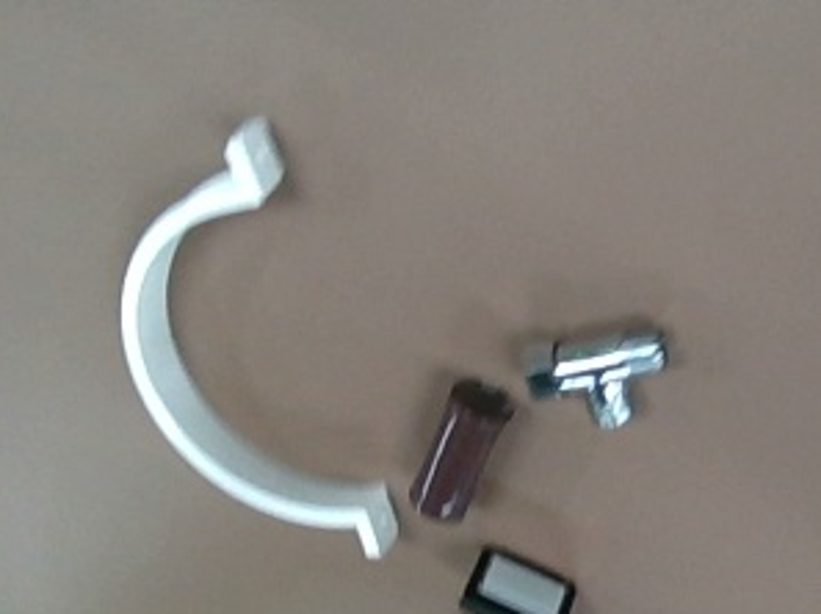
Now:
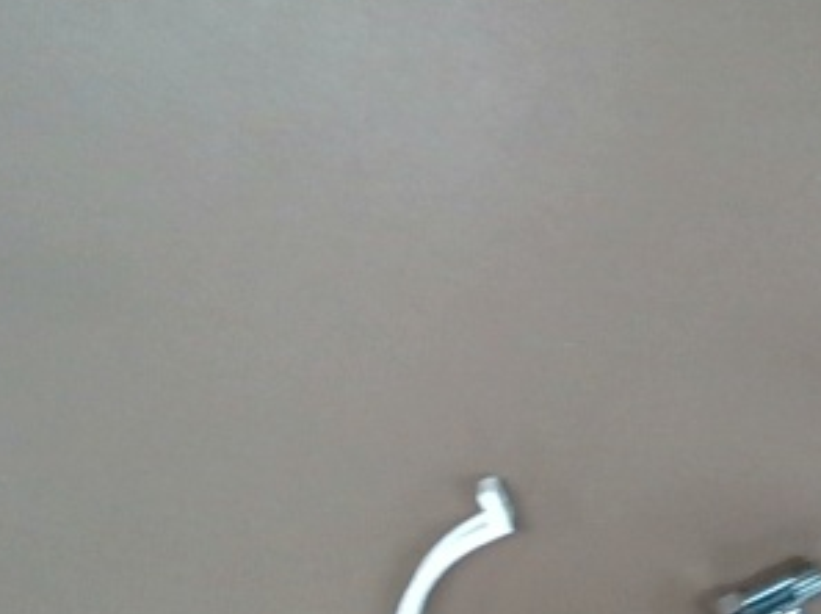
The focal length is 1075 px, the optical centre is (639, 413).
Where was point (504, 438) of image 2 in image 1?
[283, 77]
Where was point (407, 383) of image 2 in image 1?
out of view
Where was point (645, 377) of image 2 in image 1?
[474, 27]
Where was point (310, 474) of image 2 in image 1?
[31, 64]
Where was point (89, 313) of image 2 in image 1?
out of view
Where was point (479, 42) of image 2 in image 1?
out of view
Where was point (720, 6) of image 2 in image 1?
out of view
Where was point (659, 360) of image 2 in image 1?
[496, 7]
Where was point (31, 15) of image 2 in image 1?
out of view
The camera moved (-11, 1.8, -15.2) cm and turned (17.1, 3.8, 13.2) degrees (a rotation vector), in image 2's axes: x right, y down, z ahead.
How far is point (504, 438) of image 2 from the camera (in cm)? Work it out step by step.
Match in image 1: (283, 77)
Lens distortion: small
Without the rotation = (283, 77) rotated by (-17.1, -3.8, -13.2) degrees = (186, 497)
Parallax in x = 186 − 504 = -318 px
Pixels from centre = 186 − 639 = -453 px
Depth = (focal length × move right − pixels from centre × move ahead) ÷ parallax = (1075 × (-11) − (-453) × (-15.2)) ÷ (-318) = (-11825 − 6885.6) ÷ (-318) = -18710.6 ÷ (-318) = 58.8 cm
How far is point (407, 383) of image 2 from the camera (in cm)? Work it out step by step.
Match in image 1: out of view, so can't triangulate
Depth by eye ≈ 57.4 cm
